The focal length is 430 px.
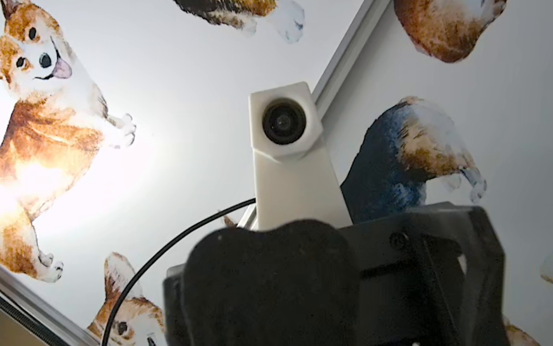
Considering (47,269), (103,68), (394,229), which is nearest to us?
(394,229)

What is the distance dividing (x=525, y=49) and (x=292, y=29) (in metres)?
0.303

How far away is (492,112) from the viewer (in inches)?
21.60

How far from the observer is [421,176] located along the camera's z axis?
22.74 inches

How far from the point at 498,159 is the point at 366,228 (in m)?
0.429

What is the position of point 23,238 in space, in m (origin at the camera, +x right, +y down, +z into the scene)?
(-0.423, 0.100, 0.725)

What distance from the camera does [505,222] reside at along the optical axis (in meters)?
0.571

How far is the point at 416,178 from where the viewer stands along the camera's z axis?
579 mm

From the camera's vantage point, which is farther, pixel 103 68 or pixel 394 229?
pixel 103 68

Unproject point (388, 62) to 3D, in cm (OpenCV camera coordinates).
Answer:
(15.1, -13.8, 55.8)

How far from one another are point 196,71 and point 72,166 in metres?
0.253

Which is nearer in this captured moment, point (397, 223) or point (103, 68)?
point (397, 223)

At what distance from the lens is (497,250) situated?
0.495 feet

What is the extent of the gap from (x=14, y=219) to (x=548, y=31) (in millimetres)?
840

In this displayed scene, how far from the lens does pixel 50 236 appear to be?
0.713m

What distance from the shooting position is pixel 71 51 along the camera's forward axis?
653 millimetres

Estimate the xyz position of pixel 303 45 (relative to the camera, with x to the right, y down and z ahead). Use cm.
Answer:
(3.8, -16.6, 58.2)

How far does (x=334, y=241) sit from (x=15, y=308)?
78.4cm

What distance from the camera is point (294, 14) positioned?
0.577 meters

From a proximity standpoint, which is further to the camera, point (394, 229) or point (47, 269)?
point (47, 269)

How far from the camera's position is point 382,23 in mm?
551

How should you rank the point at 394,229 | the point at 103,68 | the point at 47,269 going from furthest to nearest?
the point at 47,269 → the point at 103,68 → the point at 394,229

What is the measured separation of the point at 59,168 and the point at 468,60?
2.074 ft
